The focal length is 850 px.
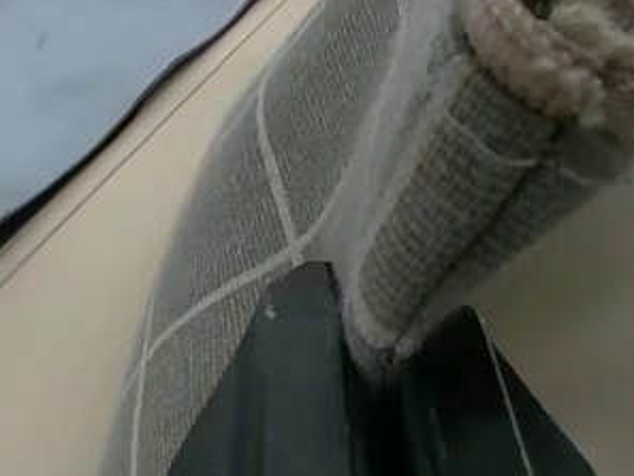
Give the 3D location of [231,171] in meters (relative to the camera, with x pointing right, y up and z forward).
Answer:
(-0.015, 0.011, 0.140)

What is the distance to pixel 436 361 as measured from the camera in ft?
0.223

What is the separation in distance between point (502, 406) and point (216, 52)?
33.2cm

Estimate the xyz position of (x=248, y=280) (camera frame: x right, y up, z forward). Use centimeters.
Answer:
(-1.0, -0.6, 12.4)

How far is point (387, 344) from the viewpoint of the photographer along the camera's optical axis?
7.0 cm

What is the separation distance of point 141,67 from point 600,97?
0.345 m

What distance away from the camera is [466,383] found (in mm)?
67

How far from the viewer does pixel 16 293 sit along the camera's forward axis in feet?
0.907

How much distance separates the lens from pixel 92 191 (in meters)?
0.317

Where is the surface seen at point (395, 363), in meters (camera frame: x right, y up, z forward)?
(0.006, -0.010, 0.070)

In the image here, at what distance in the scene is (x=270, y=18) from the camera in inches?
14.96

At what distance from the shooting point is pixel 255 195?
0.434 ft

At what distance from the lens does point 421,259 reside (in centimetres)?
6.6

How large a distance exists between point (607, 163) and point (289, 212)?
0.217 feet

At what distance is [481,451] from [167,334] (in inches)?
3.20

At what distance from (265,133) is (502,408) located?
3.13 inches

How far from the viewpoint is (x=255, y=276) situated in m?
0.123
